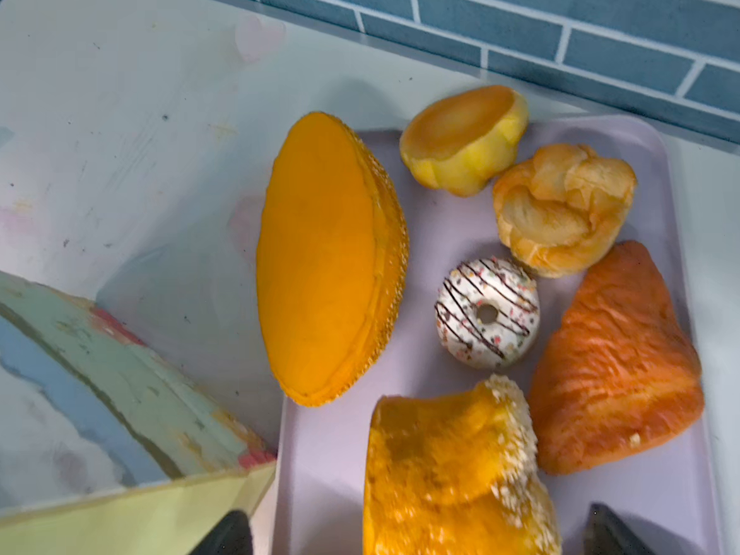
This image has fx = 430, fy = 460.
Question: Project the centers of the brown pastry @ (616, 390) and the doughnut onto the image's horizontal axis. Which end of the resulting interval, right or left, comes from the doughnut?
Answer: left

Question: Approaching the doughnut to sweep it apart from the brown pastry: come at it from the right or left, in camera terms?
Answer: right

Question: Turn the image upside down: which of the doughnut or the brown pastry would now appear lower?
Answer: the doughnut

